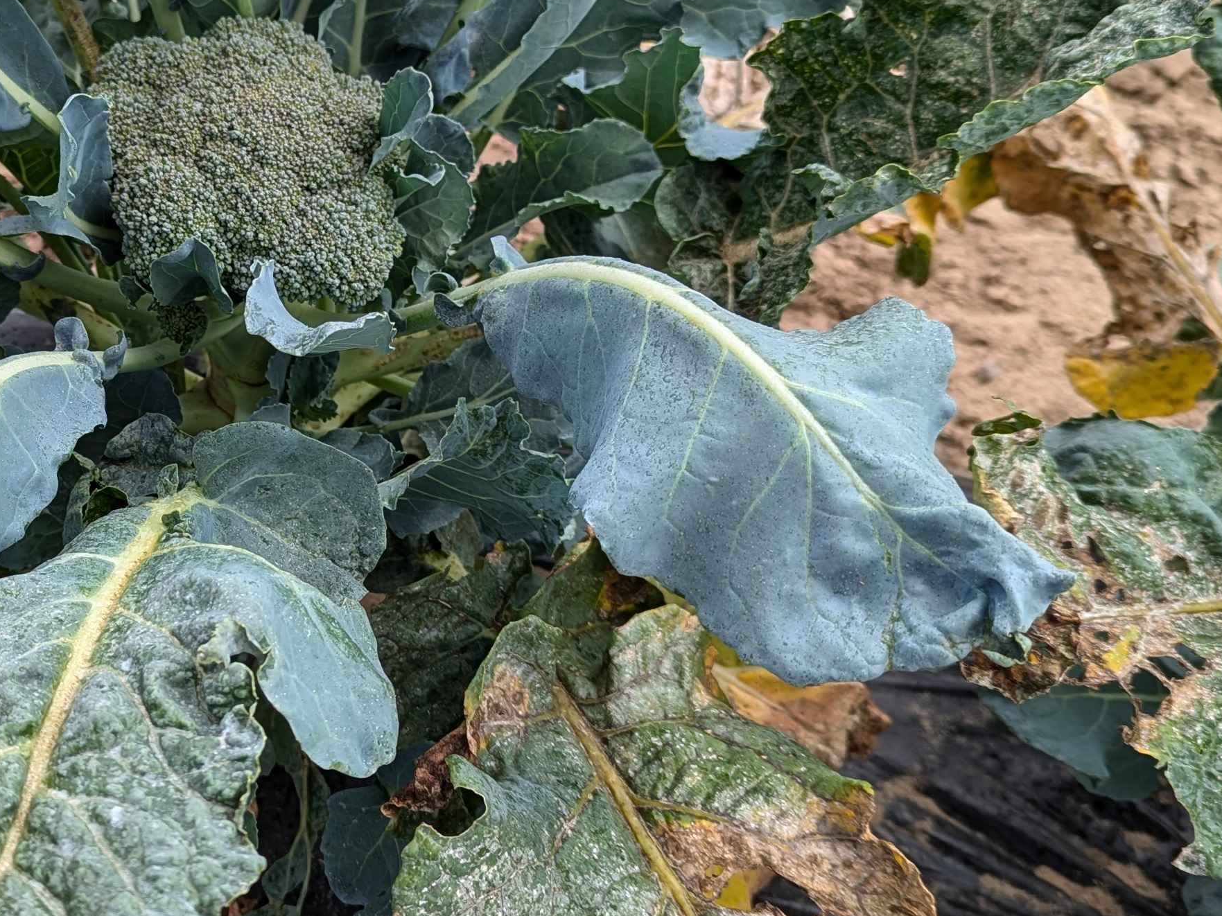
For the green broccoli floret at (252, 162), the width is 11.2 cm.
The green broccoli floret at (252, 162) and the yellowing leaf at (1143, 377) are 42.3 cm apart.
